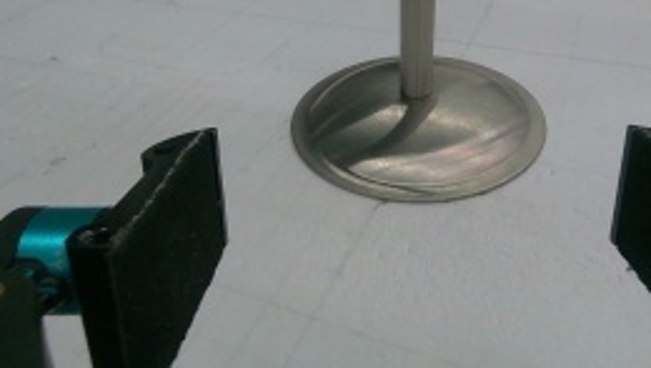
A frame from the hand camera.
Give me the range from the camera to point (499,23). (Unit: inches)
15.9 in
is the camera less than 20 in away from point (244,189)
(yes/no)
yes
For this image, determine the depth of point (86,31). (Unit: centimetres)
46.2 cm
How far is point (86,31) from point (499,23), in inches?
13.4 in
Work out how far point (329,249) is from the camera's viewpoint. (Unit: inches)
9.8 in
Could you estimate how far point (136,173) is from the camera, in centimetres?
30.3 cm
